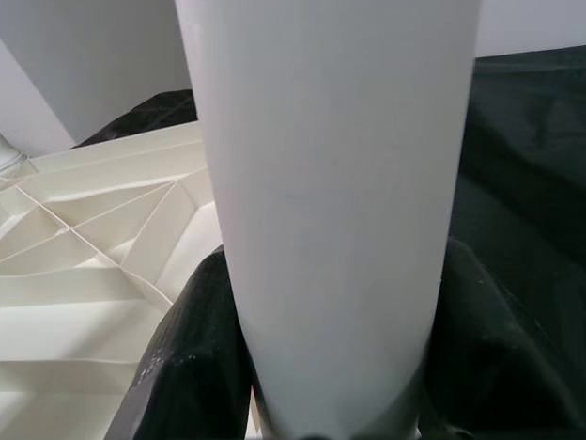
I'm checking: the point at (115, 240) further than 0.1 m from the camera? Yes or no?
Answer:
Yes.
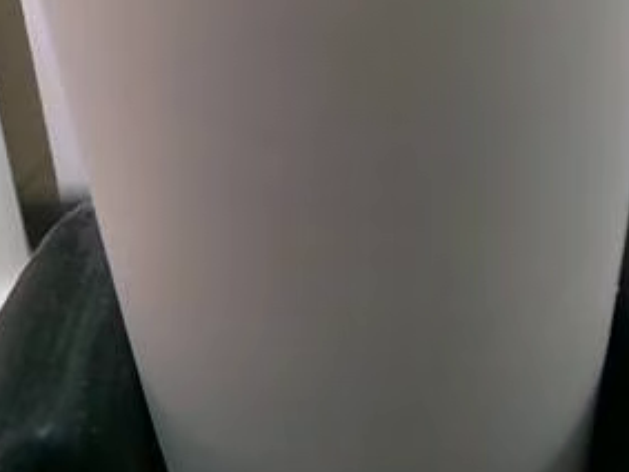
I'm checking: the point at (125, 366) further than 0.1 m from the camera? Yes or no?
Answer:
No.
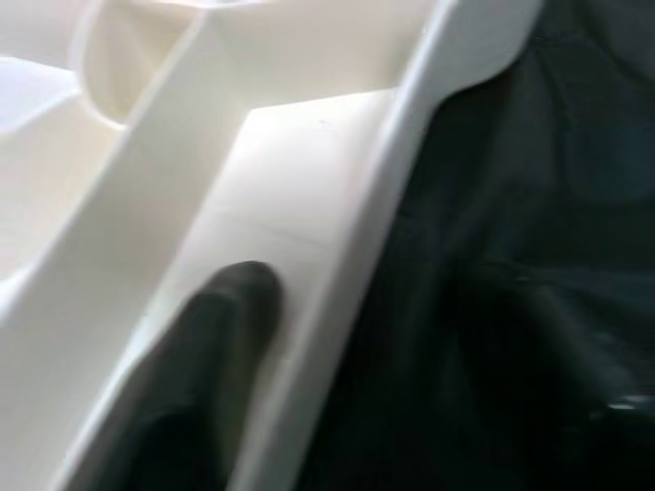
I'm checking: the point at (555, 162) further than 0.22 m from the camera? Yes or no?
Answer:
No.
